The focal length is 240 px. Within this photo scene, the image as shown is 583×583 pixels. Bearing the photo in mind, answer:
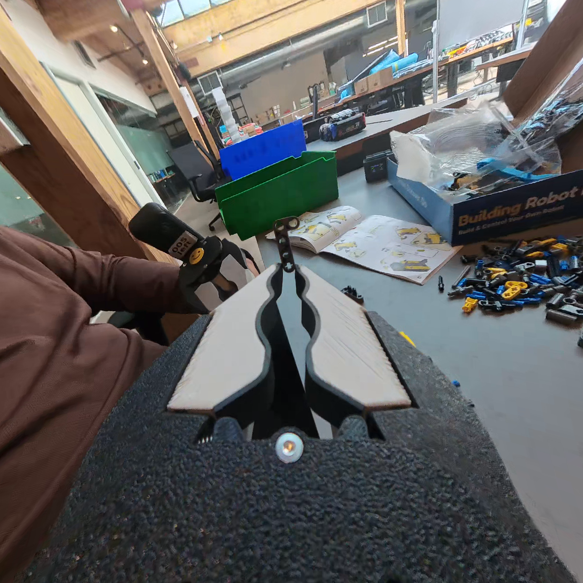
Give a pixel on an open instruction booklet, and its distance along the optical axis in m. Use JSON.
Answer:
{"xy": [363, 243], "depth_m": 0.380}

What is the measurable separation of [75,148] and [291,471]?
946mm

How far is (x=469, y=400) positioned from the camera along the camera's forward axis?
0.570 ft

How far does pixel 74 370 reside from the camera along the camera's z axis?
0.810 ft

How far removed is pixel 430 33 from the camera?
4484 millimetres

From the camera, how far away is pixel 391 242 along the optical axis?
36.5 centimetres

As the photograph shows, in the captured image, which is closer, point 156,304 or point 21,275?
point 21,275

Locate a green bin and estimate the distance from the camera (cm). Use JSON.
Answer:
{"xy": [277, 192], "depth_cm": 54.6}

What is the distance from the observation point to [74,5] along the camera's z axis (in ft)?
11.509

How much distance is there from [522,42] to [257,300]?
4095mm

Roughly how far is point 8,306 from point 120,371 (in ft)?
0.386

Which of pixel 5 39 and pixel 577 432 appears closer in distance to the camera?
pixel 577 432

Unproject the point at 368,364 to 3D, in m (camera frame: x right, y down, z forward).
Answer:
(0.024, 0.022, 0.076)

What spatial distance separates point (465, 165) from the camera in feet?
1.251

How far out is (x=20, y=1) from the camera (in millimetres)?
3099

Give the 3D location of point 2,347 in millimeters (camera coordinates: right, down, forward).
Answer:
(-251, 48, 213)

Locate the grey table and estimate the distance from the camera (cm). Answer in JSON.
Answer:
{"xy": [473, 363], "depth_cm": 19.5}

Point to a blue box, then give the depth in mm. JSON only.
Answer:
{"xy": [473, 202], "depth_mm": 278}

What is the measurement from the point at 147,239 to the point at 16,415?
0.614 feet

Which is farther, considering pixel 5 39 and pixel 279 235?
pixel 5 39

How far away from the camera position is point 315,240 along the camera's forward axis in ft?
1.369
